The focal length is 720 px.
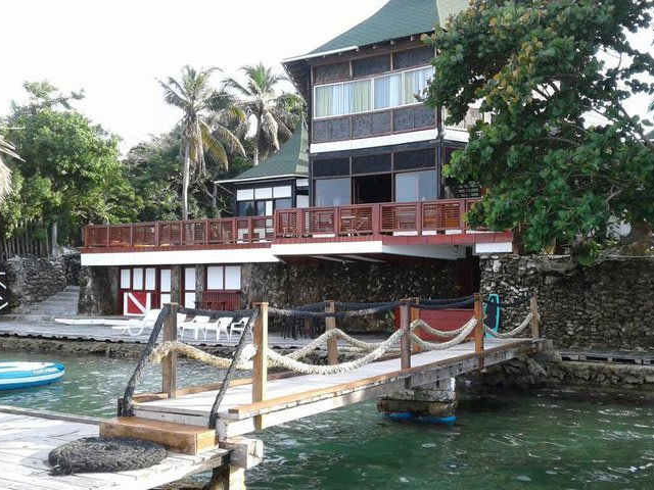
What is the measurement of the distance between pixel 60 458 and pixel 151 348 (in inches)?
62.0

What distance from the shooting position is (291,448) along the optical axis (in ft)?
36.9

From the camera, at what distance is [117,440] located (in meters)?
7.09

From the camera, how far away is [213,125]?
4161 centimetres

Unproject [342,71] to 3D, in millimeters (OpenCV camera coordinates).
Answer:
(518, -5644, 23526)

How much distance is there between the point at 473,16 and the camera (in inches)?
575

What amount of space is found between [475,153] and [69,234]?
29.6m

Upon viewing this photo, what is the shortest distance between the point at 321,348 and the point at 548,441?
8.97 metres

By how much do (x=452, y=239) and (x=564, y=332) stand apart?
3.83 metres

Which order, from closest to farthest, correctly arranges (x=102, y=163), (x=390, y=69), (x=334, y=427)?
1. (x=334, y=427)
2. (x=390, y=69)
3. (x=102, y=163)

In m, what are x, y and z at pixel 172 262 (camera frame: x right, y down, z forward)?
(-5.67, 0.65, 26.57)

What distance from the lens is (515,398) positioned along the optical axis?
15.7m

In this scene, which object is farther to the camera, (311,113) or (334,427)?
(311,113)

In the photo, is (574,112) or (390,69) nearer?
(574,112)

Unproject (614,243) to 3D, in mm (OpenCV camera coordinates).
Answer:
(7879, -42, 19628)

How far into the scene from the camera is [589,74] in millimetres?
13157

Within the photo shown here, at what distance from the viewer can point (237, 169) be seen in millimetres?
42237

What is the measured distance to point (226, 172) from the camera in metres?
42.3

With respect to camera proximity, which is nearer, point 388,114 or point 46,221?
point 388,114

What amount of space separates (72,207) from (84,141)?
3617 mm

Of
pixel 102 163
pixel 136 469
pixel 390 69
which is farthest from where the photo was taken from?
pixel 102 163

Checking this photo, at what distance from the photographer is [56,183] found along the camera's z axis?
3150 cm

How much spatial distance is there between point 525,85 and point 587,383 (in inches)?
281
